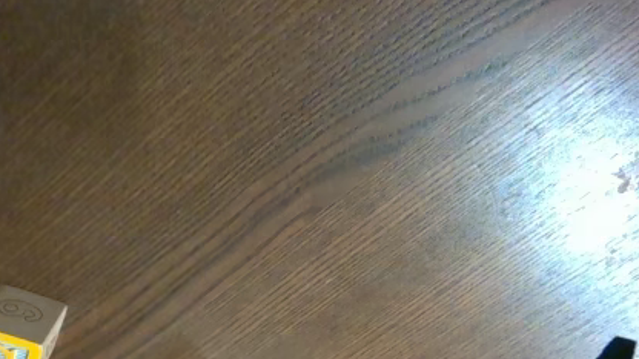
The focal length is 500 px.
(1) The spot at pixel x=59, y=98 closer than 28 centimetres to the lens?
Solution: Yes.
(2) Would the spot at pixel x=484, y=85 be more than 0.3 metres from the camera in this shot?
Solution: No.
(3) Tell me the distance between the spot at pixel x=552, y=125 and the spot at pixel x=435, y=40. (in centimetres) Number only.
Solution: 6.5
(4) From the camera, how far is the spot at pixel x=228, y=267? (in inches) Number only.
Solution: 8.6
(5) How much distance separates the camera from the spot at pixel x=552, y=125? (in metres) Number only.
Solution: 0.220
